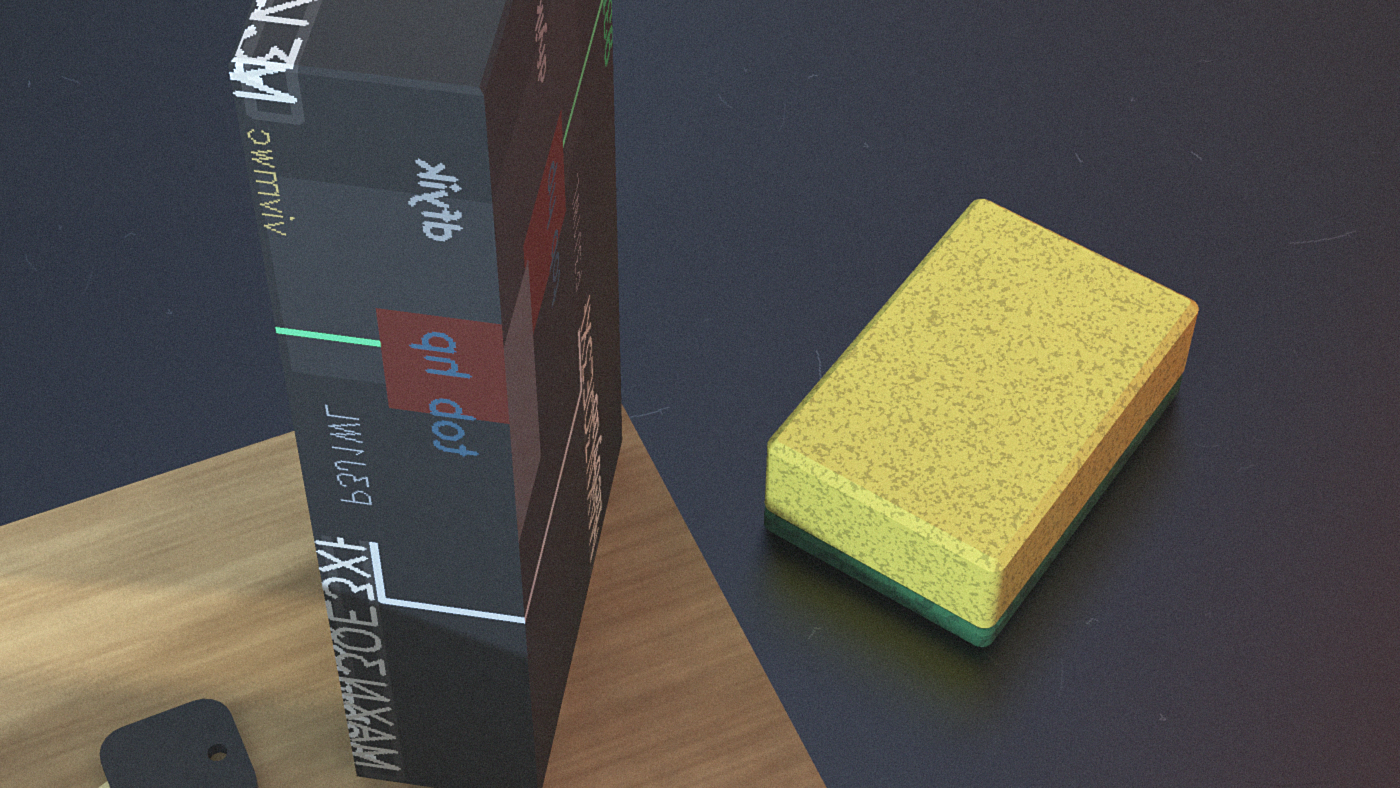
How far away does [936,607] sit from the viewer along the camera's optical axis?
0.551m

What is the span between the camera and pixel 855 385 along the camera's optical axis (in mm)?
557

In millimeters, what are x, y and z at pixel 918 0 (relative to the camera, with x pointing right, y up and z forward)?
(56, 100, 675)

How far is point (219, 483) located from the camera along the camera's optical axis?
57.6 centimetres

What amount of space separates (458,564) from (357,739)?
70 millimetres

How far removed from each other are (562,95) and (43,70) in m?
0.259

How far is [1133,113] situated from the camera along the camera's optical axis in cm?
65.0

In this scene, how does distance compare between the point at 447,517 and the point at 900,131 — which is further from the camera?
the point at 900,131

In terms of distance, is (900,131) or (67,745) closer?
(67,745)

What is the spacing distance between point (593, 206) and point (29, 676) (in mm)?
159

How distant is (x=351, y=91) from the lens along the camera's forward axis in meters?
0.377

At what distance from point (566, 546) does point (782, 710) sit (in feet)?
0.198

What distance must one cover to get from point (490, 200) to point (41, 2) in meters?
0.321

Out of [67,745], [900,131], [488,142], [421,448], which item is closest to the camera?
[488,142]

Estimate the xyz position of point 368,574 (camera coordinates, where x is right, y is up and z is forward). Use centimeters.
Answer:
(-5.9, -3.2, 47.2)

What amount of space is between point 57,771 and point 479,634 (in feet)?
0.349

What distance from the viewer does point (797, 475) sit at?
0.548 meters

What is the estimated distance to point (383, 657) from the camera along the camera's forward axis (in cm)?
49.3

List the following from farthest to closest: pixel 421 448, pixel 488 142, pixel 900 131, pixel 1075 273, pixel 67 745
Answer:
pixel 900 131, pixel 1075 273, pixel 67 745, pixel 421 448, pixel 488 142

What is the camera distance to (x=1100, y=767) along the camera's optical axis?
53.4 centimetres

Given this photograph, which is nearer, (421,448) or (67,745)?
(421,448)

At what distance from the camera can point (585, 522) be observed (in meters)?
0.540

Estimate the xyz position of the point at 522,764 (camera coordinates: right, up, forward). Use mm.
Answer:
(-35, -72, 516)
